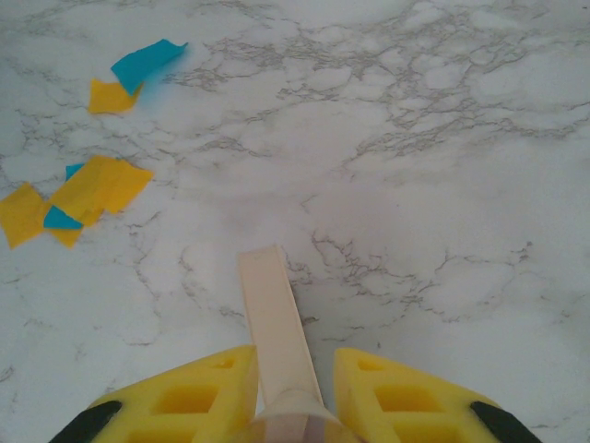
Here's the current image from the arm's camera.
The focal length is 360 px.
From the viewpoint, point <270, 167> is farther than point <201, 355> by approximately 4.4 cm.
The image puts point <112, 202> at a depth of 30.1 cm.
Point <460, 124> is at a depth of 28.0 cm.
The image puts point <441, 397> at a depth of 6.6 cm.
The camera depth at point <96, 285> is 27.8 cm.
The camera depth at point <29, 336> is 27.2 cm.
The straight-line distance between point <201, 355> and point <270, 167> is 14.9 cm.
